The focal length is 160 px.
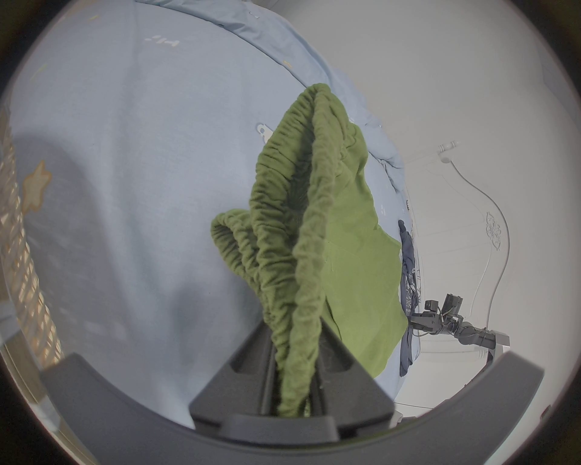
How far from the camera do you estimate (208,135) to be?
0.378 feet

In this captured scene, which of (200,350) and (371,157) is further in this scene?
(371,157)

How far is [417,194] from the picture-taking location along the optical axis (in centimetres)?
94.2

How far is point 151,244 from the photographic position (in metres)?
0.08

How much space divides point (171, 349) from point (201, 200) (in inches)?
4.09

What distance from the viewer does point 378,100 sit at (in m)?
1.01

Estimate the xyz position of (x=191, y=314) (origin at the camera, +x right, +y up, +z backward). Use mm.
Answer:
(-64, -53, -83)

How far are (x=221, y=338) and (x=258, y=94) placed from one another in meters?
0.28

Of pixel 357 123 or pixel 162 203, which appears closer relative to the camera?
pixel 162 203

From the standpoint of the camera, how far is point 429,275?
74.8 centimetres

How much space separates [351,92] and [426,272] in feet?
3.43

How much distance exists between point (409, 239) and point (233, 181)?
29.14 inches

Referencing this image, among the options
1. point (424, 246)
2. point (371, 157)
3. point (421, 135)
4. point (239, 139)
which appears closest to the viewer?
point (239, 139)

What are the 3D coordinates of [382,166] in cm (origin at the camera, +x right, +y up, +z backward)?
(43.8, 31.7, -64.7)

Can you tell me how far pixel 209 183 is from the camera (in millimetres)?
110

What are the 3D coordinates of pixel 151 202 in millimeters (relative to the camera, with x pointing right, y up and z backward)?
(-90, 19, -79)

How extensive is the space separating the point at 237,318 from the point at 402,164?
0.99 meters

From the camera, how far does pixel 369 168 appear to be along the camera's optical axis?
45.2cm

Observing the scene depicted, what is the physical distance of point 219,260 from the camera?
10.5 centimetres

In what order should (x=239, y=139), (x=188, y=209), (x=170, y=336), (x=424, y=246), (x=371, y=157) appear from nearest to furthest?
(x=170, y=336), (x=188, y=209), (x=239, y=139), (x=371, y=157), (x=424, y=246)

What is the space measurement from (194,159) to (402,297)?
2.043 feet

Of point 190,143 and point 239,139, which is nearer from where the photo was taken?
point 190,143

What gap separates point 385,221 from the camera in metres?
0.43
